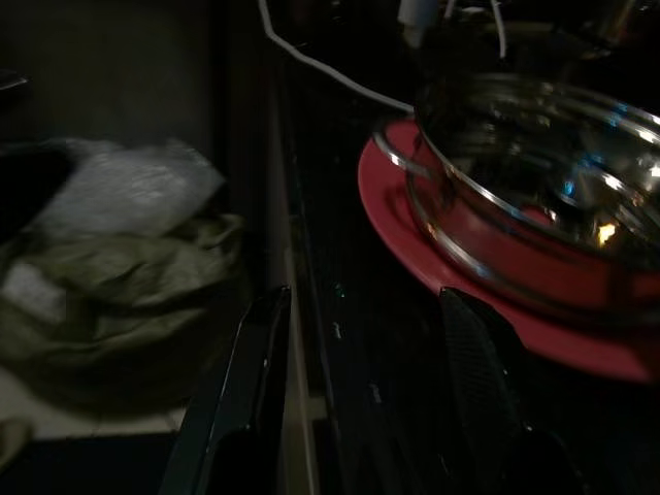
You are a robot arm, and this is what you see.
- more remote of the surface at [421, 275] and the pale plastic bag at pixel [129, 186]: the pale plastic bag at pixel [129, 186]
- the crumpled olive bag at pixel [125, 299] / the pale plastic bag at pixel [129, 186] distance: 9.2 in
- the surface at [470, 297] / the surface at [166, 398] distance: 37.2 in
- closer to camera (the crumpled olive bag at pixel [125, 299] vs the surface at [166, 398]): the crumpled olive bag at pixel [125, 299]
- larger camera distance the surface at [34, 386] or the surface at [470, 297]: the surface at [34, 386]
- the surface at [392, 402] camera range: 6.1 in
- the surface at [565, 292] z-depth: 6.6 in
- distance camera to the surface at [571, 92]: 10.0 in
